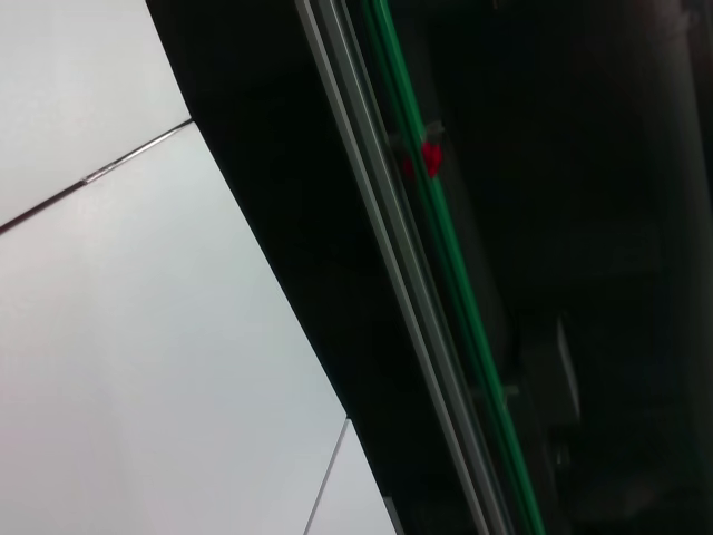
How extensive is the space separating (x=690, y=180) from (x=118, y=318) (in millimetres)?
1945

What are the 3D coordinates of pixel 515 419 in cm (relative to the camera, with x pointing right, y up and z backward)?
(60.1, -54.0, -246.9)

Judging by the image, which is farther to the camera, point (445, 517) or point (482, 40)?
point (445, 517)

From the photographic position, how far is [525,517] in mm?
2594

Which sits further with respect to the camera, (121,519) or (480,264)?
(480,264)

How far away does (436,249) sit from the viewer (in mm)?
2085

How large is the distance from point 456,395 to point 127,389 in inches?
70.81

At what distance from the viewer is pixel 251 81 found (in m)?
2.113

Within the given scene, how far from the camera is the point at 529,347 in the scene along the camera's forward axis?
235.4 centimetres

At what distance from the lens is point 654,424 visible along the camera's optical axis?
253.3 centimetres

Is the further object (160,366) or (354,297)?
(354,297)

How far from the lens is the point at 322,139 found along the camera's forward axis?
213.3cm

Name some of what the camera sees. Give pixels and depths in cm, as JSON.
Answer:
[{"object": "green strip", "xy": [446, 256], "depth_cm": 208.7}]

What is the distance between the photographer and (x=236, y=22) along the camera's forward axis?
2.048 metres

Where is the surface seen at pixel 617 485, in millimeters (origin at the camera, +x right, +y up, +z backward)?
(1061, -849, -2708)

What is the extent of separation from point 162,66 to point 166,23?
5.188 ft

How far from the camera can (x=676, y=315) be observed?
7.349 feet

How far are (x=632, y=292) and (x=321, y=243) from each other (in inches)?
41.78
